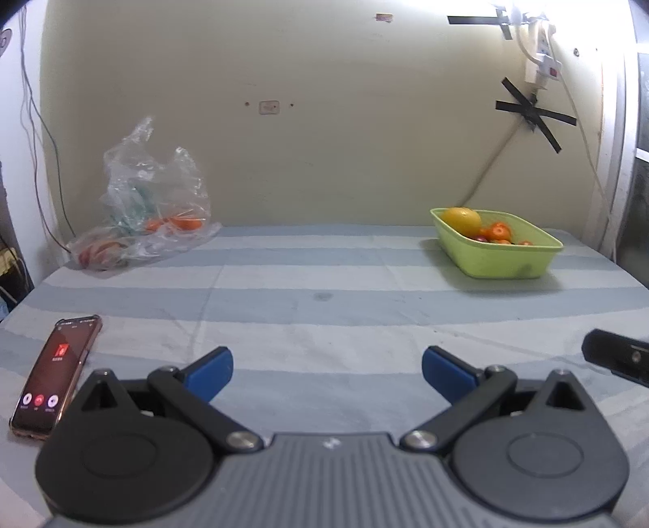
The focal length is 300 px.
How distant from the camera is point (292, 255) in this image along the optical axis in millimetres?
421

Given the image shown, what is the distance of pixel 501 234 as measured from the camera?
41.5 cm

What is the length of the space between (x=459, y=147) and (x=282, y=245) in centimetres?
37.4

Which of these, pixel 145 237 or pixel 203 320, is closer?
pixel 203 320

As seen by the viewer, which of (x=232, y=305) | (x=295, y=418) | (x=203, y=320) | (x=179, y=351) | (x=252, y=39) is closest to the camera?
(x=295, y=418)

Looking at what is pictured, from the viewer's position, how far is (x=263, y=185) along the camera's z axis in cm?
52.0

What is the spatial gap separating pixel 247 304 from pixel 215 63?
42.6cm

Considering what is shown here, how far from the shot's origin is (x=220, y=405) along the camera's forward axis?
202 millimetres

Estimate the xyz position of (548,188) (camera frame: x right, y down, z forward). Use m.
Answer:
(0.487, -0.202, 0.524)

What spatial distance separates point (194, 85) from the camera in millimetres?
414

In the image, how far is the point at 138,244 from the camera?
1.260 ft

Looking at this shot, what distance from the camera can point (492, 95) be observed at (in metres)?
0.43

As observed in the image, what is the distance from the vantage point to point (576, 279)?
355 millimetres

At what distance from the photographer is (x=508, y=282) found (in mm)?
349

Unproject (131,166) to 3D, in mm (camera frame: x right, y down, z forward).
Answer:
(-352, -196, 417)

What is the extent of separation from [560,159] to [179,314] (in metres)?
0.77

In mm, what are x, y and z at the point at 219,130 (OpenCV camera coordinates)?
(-199, -262, 463)

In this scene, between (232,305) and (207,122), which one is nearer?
(232,305)

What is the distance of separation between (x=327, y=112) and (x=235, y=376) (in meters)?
0.44

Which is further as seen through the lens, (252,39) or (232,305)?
(252,39)

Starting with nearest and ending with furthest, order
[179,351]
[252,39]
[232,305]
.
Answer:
[179,351], [232,305], [252,39]

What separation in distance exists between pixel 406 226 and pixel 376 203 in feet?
0.25

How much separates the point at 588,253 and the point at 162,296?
2.482ft
